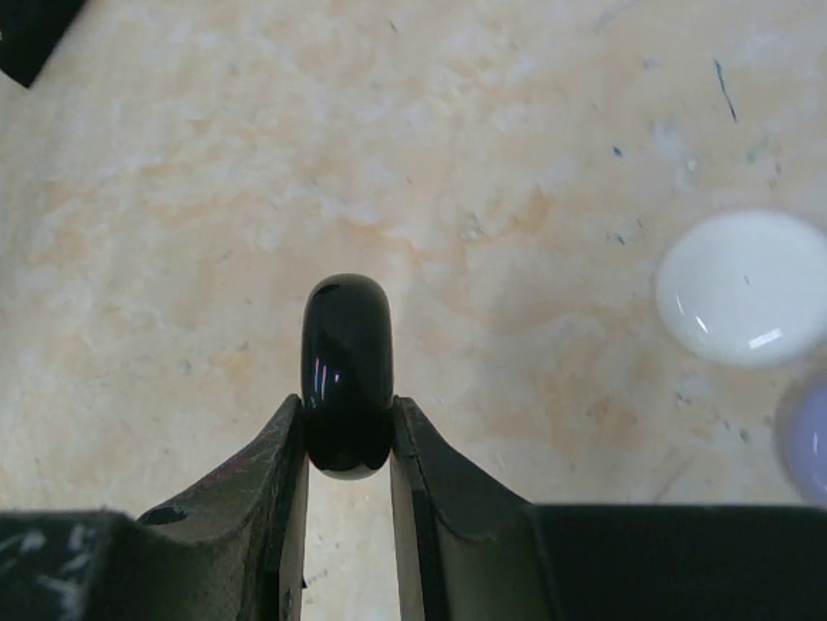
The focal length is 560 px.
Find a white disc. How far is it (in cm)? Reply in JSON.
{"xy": [746, 288], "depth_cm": 16.5}
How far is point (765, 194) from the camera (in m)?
0.182
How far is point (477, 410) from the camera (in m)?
0.219
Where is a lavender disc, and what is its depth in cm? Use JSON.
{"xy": [806, 437], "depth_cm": 15.6}
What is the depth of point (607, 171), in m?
0.210
